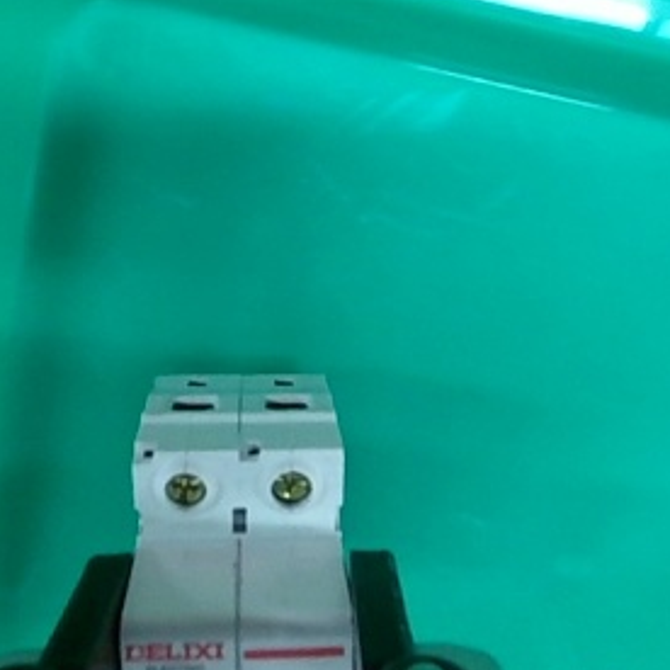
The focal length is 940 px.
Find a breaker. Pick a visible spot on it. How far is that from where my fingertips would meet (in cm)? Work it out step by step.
Where the fingertips would meet: pixel (240, 603), depth: about 16.4 cm
Breaker: pixel (239, 620), depth: about 14.2 cm
Forward = object depth - fingertip depth = 14.2 - 16.4 = -2.2 cm
Right of the fingertips: about 0.1 cm
Down from the fingertips: about -0.5 cm
Total distance = sqrt(forward^2 + right^2 + down^2) = sqrt((-2.2)^2 + 0.1^2 + (-0.5)^2) = 2.3 cm
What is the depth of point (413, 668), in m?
0.117
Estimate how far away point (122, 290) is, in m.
0.214
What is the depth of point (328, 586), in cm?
14.8
